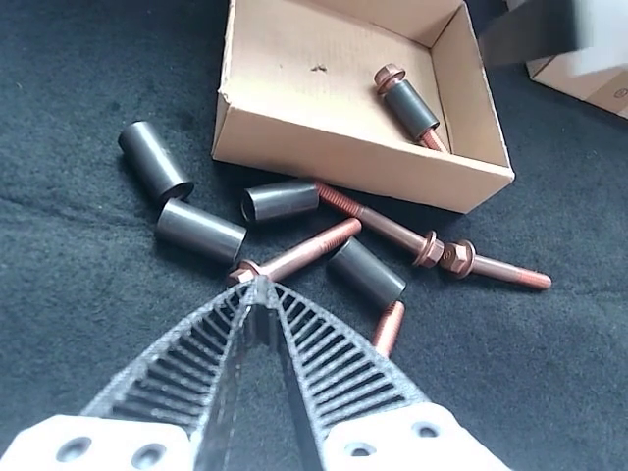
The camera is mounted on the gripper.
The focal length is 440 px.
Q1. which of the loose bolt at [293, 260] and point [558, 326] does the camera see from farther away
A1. point [558, 326]

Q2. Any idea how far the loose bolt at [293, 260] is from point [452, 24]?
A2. 22.0cm

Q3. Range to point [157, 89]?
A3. 21.0cm

